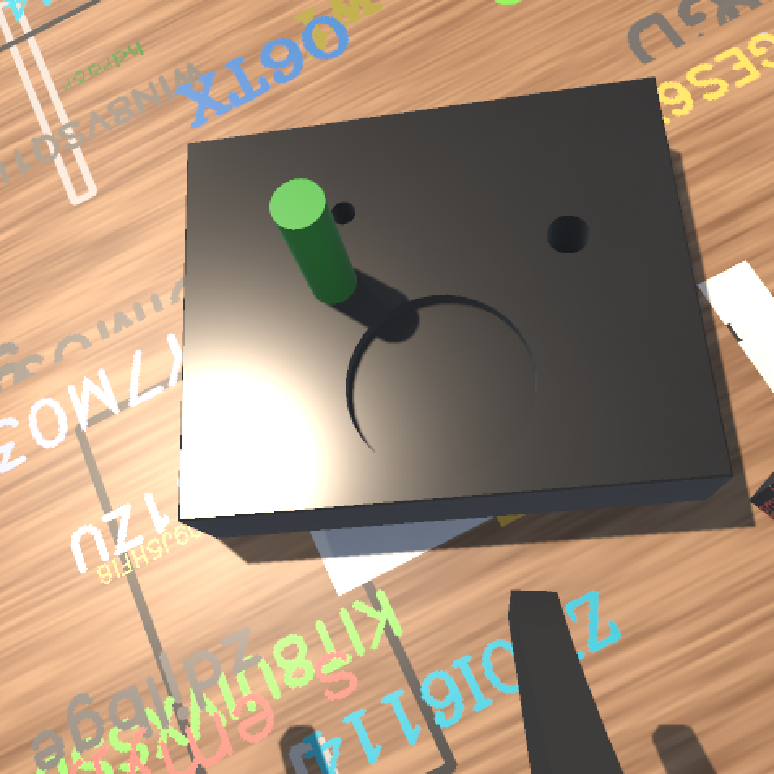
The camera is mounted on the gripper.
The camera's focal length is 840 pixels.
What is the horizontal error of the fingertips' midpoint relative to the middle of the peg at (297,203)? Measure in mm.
82
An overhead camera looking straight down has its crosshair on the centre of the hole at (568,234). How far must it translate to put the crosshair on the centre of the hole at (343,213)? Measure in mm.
58
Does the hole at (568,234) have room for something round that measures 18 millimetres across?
Nope
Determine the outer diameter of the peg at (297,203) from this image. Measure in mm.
12
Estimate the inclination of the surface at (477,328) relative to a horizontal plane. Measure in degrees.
0
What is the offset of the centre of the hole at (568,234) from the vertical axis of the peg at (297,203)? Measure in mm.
60
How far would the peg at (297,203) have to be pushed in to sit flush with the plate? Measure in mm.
39
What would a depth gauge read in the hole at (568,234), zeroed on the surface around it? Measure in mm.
15
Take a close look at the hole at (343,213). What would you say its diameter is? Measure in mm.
7
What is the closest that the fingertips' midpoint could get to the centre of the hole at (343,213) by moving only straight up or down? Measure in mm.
102
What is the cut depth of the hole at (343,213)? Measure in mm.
9
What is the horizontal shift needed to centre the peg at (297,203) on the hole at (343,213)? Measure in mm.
20
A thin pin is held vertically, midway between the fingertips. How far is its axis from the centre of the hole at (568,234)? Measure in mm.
110
